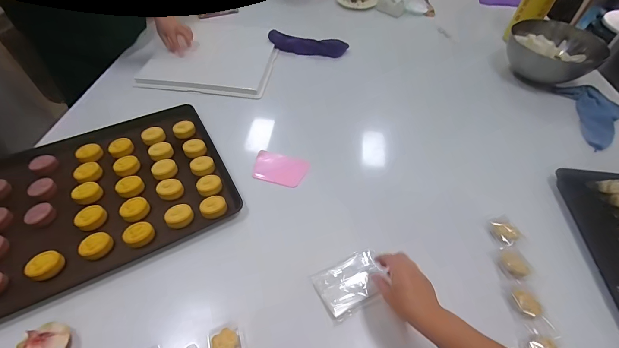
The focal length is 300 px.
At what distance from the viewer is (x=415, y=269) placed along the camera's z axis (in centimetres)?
47.9

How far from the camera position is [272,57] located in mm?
1082

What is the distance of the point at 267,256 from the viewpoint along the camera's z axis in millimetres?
1149

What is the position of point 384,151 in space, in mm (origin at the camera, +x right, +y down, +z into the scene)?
(288, -85, 1156)

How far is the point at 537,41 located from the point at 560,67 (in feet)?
0.39

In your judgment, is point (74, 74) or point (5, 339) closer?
point (5, 339)

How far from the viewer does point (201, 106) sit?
110.6 cm

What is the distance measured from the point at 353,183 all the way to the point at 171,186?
73.9cm

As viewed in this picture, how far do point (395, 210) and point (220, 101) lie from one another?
0.78m

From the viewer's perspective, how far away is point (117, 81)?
0.91 m

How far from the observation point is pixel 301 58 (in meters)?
1.13

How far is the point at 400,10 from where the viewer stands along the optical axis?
52.60 inches

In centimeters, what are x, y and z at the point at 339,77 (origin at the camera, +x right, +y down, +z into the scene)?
(11.5, -36.8, 114.2)

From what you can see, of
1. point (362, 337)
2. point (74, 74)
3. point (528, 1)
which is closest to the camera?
point (362, 337)

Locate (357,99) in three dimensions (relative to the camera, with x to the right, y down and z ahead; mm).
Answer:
(185, -288, 1157)

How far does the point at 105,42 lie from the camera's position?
103.0 cm

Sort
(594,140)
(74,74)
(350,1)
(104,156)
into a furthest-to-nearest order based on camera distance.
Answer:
(350,1) → (74,74) → (594,140) → (104,156)

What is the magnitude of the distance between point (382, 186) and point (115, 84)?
962 millimetres

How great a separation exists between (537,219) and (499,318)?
0.34m

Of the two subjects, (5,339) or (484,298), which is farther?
(484,298)

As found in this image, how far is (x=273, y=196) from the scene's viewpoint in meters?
1.21

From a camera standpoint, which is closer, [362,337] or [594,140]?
[362,337]

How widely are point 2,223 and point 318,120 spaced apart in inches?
37.48
